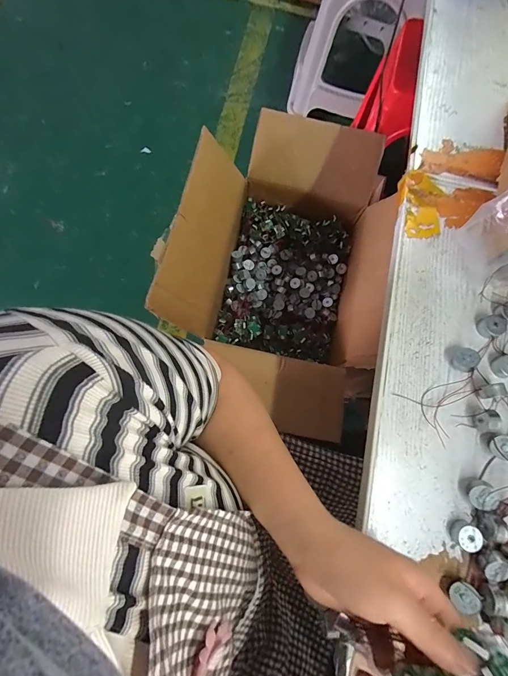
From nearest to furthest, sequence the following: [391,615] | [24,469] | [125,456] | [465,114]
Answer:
1. [24,469]
2. [125,456]
3. [391,615]
4. [465,114]

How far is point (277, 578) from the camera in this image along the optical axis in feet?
1.838

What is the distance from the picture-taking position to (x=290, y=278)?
28.06 inches

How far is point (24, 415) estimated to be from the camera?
0.142 meters

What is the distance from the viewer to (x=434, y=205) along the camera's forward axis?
39.9 cm

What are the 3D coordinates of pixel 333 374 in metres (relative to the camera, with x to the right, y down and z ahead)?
(0.141, 0.065, 0.571)

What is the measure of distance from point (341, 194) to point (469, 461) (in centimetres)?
53.9

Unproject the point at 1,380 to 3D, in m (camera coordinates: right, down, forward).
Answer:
(-0.109, 0.018, 0.139)

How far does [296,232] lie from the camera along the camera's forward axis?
723mm

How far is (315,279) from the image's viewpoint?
71.1 centimetres

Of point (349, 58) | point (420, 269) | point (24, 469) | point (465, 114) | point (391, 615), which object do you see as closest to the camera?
point (24, 469)

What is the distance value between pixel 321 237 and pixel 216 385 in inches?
20.33

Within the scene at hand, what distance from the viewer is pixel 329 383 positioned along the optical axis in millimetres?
565

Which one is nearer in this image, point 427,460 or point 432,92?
point 427,460

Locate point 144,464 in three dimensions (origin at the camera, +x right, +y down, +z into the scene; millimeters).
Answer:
(-64, 74, 189)

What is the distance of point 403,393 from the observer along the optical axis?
346 mm

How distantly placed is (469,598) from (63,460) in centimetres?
36.0

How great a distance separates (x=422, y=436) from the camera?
336 millimetres

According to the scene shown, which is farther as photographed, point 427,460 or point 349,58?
point 349,58

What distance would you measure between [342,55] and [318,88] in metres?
0.391

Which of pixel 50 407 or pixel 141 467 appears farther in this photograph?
pixel 141 467

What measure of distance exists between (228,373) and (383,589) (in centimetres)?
22.7

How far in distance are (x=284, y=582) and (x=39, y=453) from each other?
586 mm
